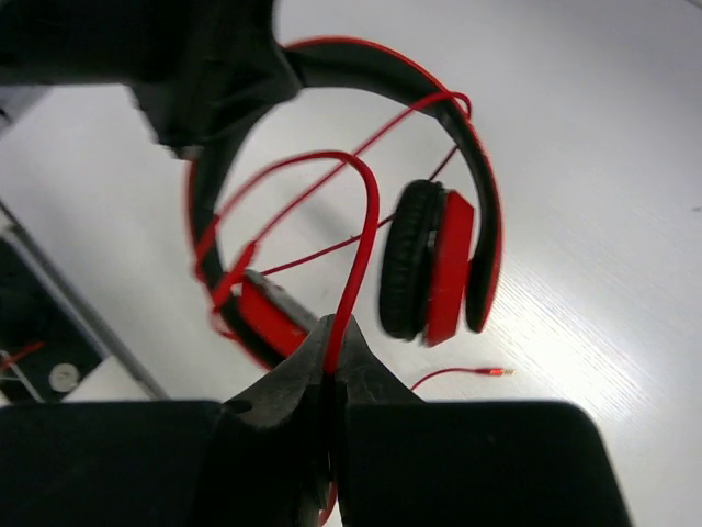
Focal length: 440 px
Scrolling through this picture from its lower end, which of the plug or the earcups do you come across first? the plug
Sorting objects by depth in ascending order, with depth measured from the camera, which comes first, the plug or the headband? the headband
If the plug were moved to exactly where the headband is, would it look smaller in the photo? no
